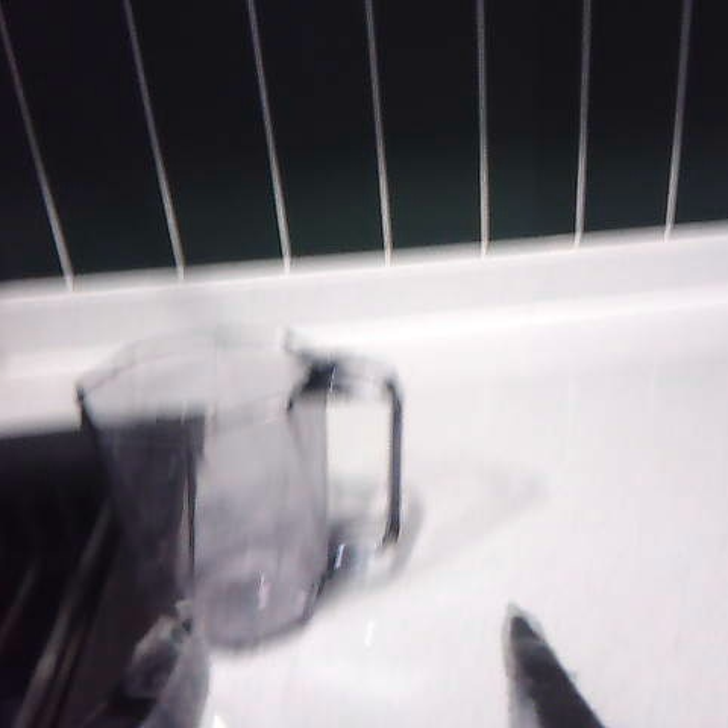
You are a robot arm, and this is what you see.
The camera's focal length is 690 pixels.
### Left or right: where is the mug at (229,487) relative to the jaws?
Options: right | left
left

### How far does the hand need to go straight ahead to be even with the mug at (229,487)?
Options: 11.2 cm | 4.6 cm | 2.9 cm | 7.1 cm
11.2 cm

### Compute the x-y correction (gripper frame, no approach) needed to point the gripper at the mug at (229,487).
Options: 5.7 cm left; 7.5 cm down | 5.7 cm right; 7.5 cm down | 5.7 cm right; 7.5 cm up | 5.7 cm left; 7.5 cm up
5.7 cm left; 7.5 cm down

